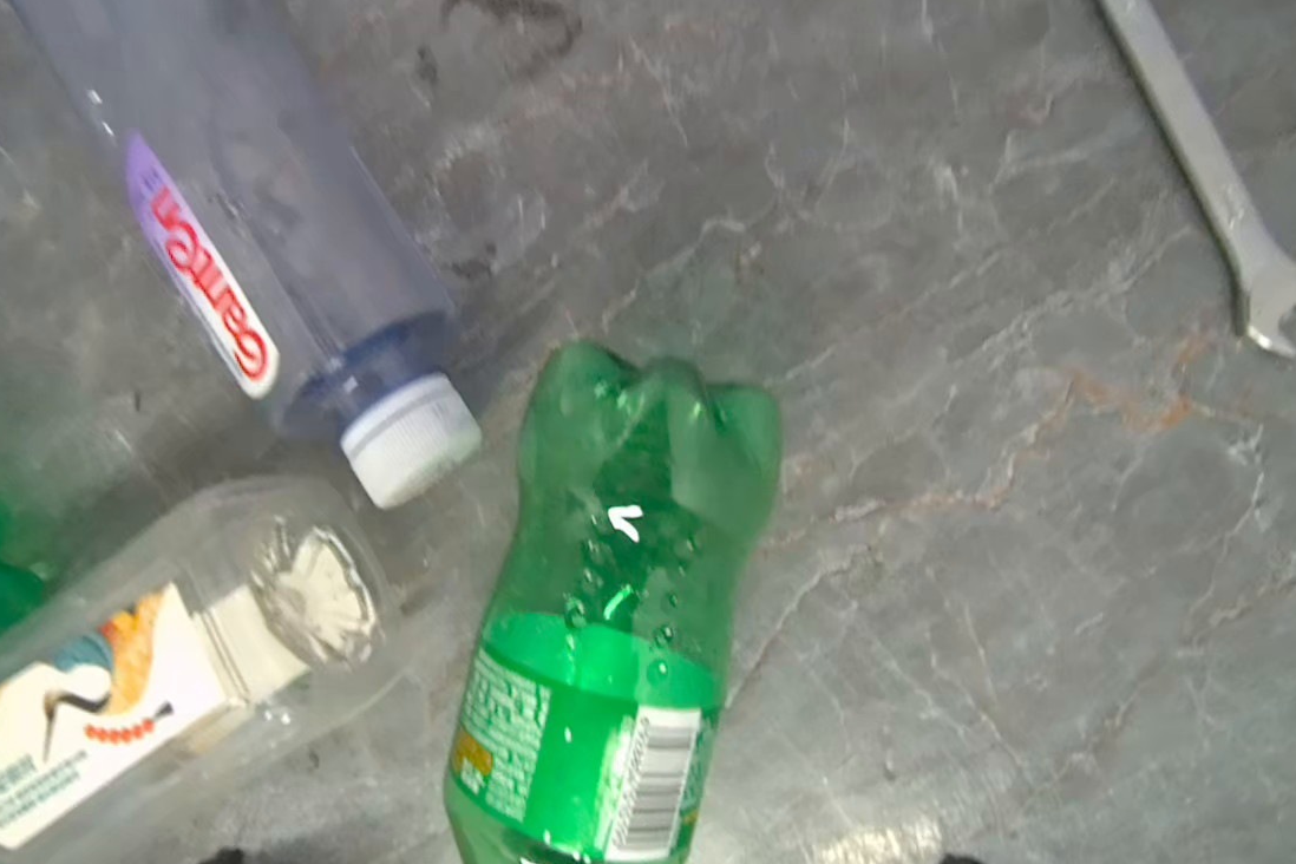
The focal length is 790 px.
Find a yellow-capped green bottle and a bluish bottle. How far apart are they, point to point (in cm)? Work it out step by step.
Yellow-capped green bottle: at (602, 674), depth ≈ 16.9 cm
Bluish bottle: at (211, 138), depth ≈ 18.7 cm
Gap across the image ≈ 14.6 cm
Depth gap = 18.7 − 16.9 = 1.8 cm
Straight-line distance = √(gap across the image² + depth gap²) = √(14.6² + 1.8²) = 14.7 cm
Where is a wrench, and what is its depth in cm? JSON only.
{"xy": [1173, 98], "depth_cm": 21.1}
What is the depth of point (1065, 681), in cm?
21.3
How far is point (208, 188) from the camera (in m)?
0.186
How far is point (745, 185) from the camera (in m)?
0.224
